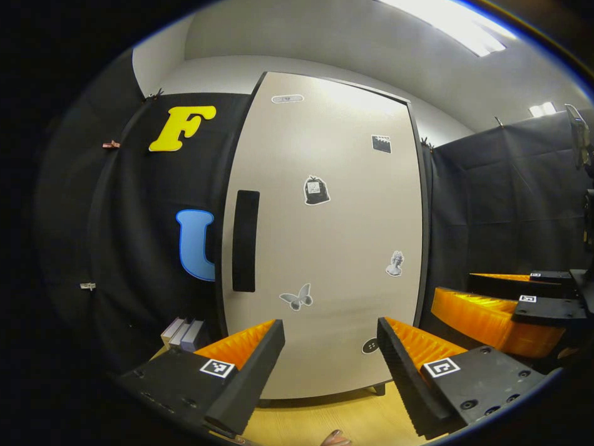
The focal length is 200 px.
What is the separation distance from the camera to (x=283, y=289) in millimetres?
303

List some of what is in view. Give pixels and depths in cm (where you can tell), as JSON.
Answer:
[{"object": "long black vertical handle", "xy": [245, 241], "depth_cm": 29.9}, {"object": "light wooden tabletop", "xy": [343, 414]}]

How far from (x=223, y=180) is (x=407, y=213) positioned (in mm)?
338

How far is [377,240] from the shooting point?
32.8 centimetres

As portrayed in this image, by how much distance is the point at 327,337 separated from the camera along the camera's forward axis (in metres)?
0.302

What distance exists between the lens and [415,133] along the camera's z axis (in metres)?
0.358

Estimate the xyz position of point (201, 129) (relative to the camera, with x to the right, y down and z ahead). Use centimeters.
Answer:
(-47.4, -49.2, 78.1)

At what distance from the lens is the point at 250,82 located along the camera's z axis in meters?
0.933

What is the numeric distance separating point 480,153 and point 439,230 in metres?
0.651

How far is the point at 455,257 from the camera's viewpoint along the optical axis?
910mm

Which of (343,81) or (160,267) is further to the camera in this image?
(160,267)

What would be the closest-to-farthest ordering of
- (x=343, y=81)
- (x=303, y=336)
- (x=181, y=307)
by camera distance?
(x=303, y=336) → (x=343, y=81) → (x=181, y=307)

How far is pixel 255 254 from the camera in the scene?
0.301 meters

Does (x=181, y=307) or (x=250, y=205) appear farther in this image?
(x=181, y=307)

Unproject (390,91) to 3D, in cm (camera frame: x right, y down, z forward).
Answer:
(72.7, -129.7, 121.9)

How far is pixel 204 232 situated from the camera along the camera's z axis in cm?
73.4

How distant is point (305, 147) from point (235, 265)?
25.1 cm

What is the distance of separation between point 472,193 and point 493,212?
0.201 metres
